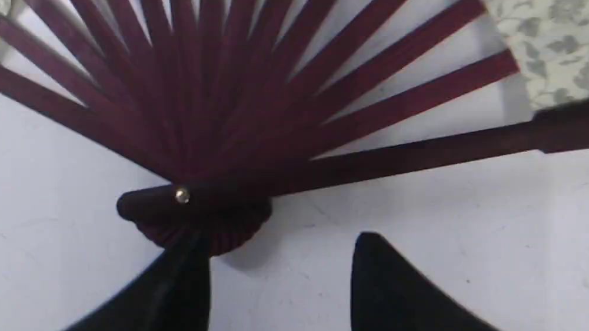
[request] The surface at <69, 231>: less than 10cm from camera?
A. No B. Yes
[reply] A.
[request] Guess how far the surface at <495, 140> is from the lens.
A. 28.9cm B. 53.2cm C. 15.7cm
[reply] C.
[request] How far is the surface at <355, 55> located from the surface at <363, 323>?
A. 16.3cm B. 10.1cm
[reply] B.
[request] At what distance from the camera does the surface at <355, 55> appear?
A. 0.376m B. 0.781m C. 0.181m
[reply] C.
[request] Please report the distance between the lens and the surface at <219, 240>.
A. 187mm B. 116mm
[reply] A.
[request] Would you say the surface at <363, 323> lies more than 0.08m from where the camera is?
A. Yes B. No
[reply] A.
